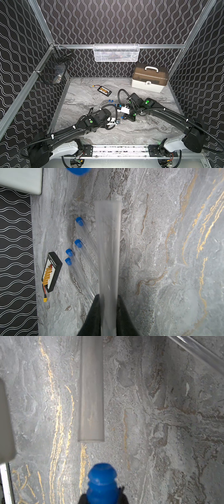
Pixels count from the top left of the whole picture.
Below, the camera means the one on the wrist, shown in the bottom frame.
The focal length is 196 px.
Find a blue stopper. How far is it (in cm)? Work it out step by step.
Position in the image: (102, 497)
Edges: (86, 494), (118, 494)
Span in the image = 118 - 86 = 32 px
Physical span: about 1.4 cm
Distance from the camera = focal length * physical span / span in the image = 196 * 1.4 / 32 = 8.6 cm
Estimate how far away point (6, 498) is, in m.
0.247
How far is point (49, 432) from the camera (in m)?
0.247
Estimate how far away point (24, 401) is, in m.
0.253
